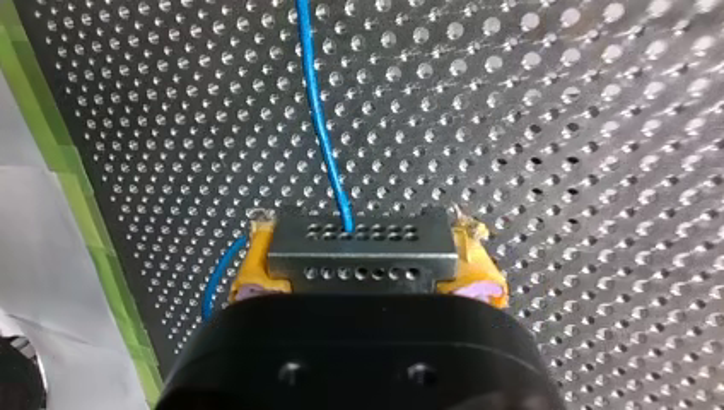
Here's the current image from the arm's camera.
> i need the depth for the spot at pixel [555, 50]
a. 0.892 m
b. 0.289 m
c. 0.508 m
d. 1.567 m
b
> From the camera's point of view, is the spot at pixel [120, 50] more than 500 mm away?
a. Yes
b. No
b
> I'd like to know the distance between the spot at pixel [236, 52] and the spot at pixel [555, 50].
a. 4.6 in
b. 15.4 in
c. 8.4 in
c
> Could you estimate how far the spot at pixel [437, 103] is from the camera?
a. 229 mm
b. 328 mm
b
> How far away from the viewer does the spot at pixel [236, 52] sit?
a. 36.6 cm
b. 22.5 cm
a
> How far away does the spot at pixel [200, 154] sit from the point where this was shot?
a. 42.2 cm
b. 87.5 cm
a
